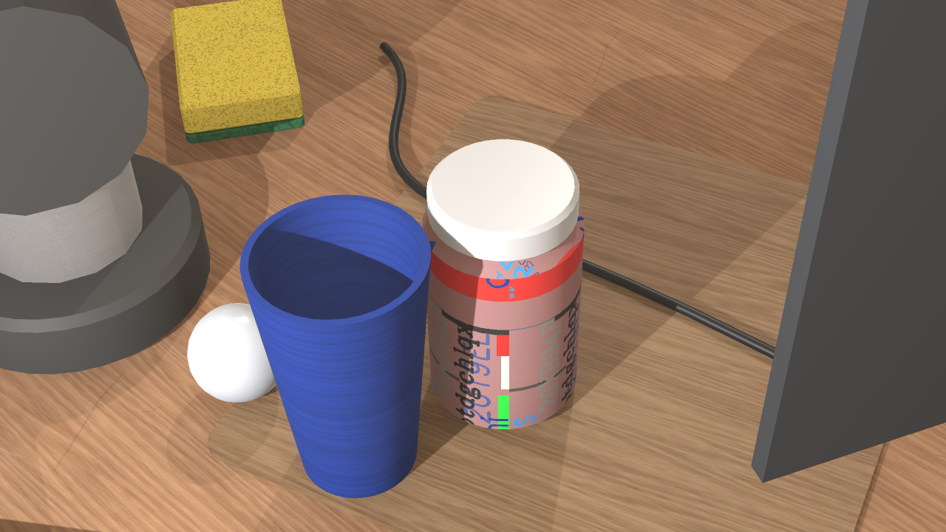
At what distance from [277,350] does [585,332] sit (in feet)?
0.578

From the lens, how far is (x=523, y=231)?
1.593ft

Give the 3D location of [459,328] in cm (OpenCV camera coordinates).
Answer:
(-0.5, 2.5, 52.2)

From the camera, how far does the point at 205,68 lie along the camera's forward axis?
72.1cm

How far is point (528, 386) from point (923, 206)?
20.1 centimetres

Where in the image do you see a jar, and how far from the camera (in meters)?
(504, 282), 0.497 meters

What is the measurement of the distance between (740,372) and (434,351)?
0.457 feet

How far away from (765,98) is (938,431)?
240 mm

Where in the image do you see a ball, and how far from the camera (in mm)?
(230, 355), 549 mm

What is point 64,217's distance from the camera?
566mm

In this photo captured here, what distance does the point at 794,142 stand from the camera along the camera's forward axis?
705 millimetres

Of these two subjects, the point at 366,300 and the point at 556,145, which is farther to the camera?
the point at 556,145

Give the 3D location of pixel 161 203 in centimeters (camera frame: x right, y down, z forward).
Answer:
(-14.7, -3.0, 62.5)

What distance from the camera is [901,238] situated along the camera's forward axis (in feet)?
1.282

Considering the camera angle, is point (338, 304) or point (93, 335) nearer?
point (338, 304)

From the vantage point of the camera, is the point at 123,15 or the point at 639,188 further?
the point at 123,15

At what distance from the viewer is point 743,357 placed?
0.592m

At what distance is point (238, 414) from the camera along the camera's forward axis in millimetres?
573

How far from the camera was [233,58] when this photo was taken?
0.727 meters
